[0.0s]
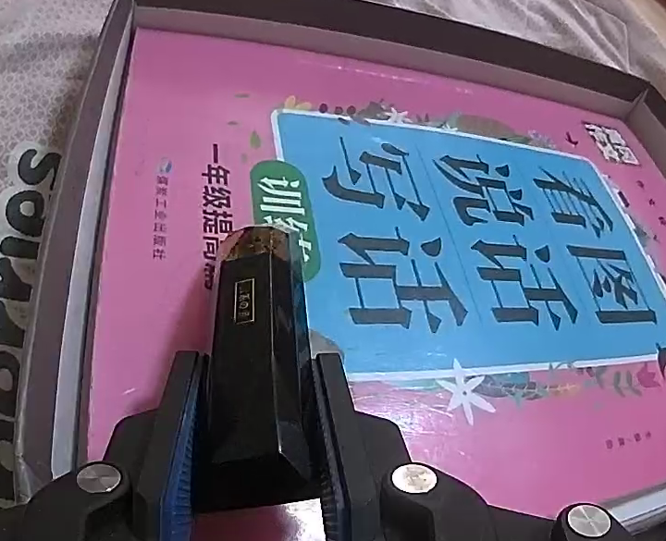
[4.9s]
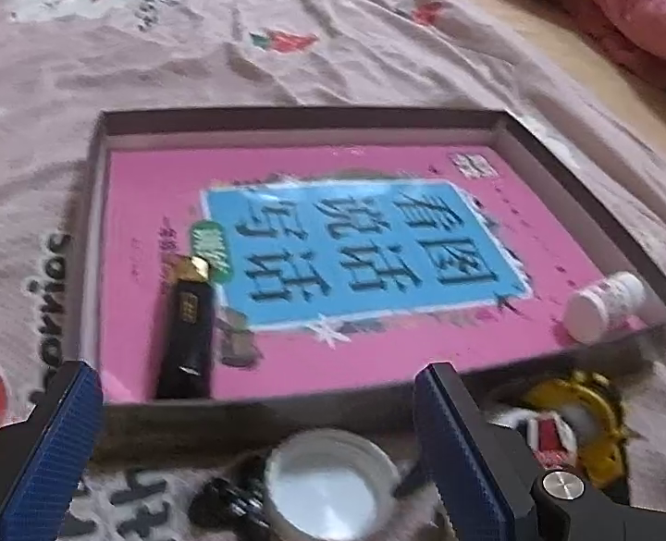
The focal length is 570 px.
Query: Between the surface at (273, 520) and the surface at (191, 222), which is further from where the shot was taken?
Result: The surface at (191, 222)
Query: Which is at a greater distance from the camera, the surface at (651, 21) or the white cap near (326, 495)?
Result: The surface at (651, 21)
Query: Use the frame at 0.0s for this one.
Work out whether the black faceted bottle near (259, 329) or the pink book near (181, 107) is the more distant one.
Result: The pink book
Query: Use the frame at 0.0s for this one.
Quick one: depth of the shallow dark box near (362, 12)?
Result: About 10in
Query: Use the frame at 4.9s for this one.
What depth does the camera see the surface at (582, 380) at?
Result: About 9in
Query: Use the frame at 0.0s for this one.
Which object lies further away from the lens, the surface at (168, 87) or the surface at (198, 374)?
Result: The surface at (168, 87)
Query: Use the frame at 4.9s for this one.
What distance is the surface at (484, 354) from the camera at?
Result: About 11in
